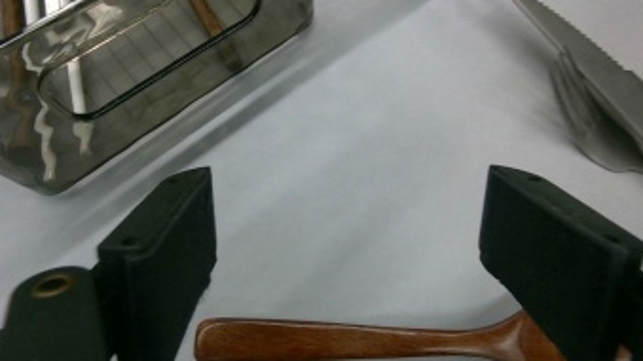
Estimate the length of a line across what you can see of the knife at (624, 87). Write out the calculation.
True size ≈ 2.1 cm
Endpoints: (604, 107), (638, 76)
Size in the image = √((638 − 604)² + (107 − 76)²) = 46 px
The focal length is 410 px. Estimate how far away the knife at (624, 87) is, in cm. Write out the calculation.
Distance = focal length × true size ÷ size in the image = 410 × 2.1 ÷ 46 = 18.7 cm
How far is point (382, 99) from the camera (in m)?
0.195
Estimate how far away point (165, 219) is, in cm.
7.4
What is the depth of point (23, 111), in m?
0.130
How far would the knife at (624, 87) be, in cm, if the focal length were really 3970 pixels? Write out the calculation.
Distance = focal length × true size ÷ size in the image = 3970 × 2.1 ÷ 46 = 181.2 cm
